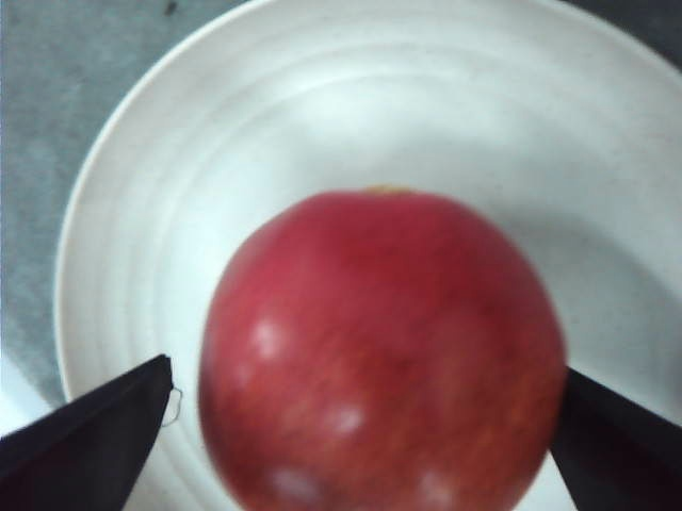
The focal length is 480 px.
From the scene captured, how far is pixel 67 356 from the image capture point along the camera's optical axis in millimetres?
152

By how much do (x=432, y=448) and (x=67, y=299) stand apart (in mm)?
124

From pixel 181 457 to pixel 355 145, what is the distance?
117 mm

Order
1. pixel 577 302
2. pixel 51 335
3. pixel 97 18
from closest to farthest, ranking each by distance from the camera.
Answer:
pixel 577 302
pixel 97 18
pixel 51 335

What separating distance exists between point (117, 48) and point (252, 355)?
0.385ft

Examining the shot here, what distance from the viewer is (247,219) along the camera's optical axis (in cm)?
14.6

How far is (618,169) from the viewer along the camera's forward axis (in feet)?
0.382

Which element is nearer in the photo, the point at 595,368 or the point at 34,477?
the point at 34,477

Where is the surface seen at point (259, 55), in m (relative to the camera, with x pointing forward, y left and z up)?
(0.123, 0.023, 0.051)

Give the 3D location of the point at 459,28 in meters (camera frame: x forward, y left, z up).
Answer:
(0.113, -0.026, 0.053)

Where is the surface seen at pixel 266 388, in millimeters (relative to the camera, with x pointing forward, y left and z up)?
(81, 14, -22)

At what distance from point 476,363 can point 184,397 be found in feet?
0.238

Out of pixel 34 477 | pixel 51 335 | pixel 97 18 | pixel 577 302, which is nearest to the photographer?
pixel 34 477

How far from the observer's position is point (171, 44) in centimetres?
14.3

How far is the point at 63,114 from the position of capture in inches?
6.26

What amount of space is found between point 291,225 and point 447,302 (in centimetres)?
3.3

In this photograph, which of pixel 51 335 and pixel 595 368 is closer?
pixel 595 368

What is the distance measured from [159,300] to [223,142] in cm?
5.4

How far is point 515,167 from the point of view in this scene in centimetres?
12.5

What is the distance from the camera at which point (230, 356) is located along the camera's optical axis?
8.5 centimetres

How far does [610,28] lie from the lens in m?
0.102

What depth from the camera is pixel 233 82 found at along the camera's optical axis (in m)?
0.127

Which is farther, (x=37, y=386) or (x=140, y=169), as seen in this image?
(x=37, y=386)
